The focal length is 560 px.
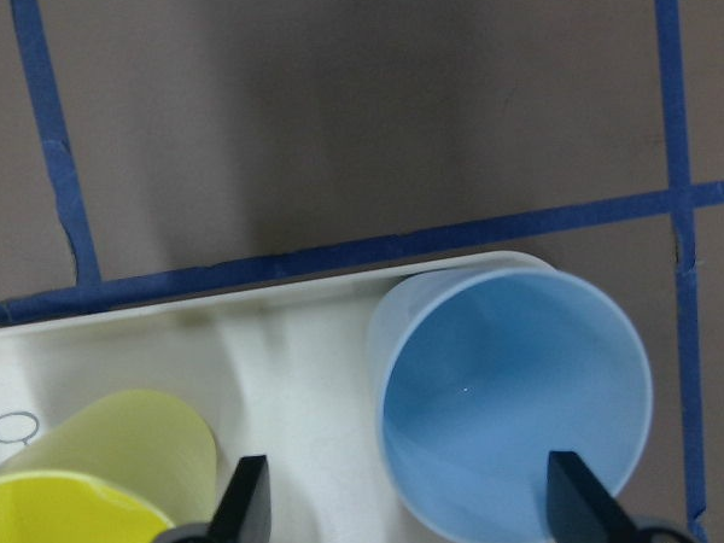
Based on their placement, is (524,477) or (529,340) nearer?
(524,477)

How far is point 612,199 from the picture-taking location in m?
0.230

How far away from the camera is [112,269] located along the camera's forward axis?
8.30 inches

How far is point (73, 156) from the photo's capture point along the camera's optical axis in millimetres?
203

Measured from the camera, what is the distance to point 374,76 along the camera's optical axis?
211 mm

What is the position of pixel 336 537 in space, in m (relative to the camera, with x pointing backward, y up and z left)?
(-0.236, -0.112, 0.011)

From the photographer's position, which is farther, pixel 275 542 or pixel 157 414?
pixel 275 542

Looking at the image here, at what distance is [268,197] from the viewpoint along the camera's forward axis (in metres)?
0.214

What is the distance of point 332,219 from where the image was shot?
21.8 cm

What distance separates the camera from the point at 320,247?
0.718 ft

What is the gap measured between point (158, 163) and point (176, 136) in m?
0.012

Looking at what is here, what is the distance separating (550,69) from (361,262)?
10.6 cm

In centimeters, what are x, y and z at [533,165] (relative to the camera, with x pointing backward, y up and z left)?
(-22.4, 4.2, -6.9)

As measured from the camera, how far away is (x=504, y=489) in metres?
0.181

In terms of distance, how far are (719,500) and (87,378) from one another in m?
0.283

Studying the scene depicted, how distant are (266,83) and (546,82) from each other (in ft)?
0.355

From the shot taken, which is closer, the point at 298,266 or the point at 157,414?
the point at 157,414
